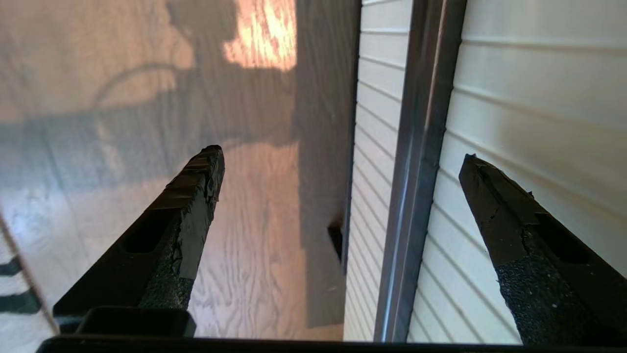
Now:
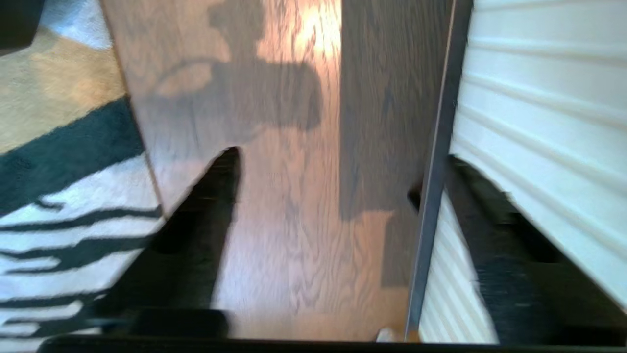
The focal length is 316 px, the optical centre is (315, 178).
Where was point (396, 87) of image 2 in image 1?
[304, 111]
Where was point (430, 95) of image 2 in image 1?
[344, 120]
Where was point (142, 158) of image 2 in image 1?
out of view
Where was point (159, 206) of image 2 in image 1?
[16, 258]
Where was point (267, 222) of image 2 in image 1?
hidden
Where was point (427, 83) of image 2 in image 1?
[340, 107]
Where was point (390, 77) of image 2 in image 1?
[297, 99]
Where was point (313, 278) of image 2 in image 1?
[228, 324]
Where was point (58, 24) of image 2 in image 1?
out of view
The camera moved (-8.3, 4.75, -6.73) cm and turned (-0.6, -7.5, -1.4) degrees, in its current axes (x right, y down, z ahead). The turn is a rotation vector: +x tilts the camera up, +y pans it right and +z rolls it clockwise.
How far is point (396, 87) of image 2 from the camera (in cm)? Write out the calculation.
In image 1: (304, 111)
Lens distortion: small
Corrected for the turn = (304, 111) rotated by (0.6, 7.5, 1.4) degrees = (347, 107)
Parallax in x = 347 - 396 = -49 px
Pixels from centre = 347 - 315 = 32 px
Depth = (focal length * move right - pixels from centre * move ahead) / parallax = (316 * (-8.3) - 32 * (-6.73)) / (-49) = (-2622.8 - (-215.36)) / (-49) = -2407.44 / (-49) = 49.1 cm
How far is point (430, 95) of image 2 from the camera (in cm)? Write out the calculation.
In image 1: (344, 120)
Lens distortion: small
Corrected for the turn = (344, 120) rotated by (0.6, 7.5, 1.4) degrees = (388, 117)
Parallax in x = 388 - 430 = -42 px
Pixels from centre = 388 - 315 = 73 px
Depth = (focal length * move right - pixels from centre * move ahead) / parallax = (316 * (-8.3) - 73 * (-6.73)) / (-42) = (-2622.8 - (-491.29)) / (-42) = -2131.51 / (-42) = 50.8 cm
